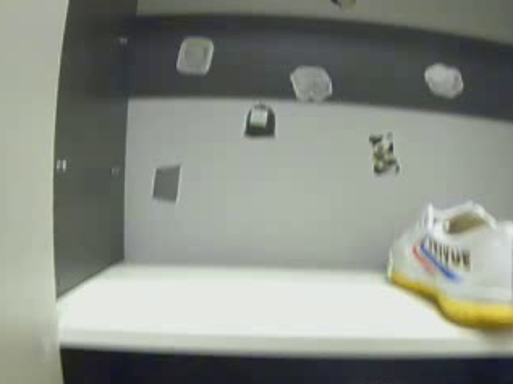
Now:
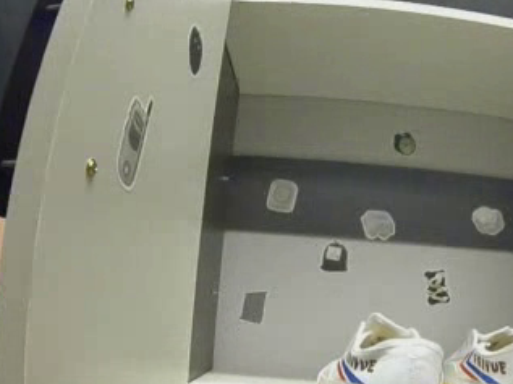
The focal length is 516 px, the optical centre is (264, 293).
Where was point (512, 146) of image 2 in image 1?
[471, 3]
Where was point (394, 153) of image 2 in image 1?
[330, 5]
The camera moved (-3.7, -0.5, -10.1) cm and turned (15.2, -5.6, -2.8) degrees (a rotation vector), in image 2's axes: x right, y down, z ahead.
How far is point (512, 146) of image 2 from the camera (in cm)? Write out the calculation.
Same point in image 1: (471, 3)
Lens distortion: too large to triangulate
Estimated depth ≈ 65.8 cm
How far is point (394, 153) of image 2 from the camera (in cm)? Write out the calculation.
Same point in image 1: (330, 5)
Lens distortion: too large to triangulate
Estimated depth ≈ 67.4 cm
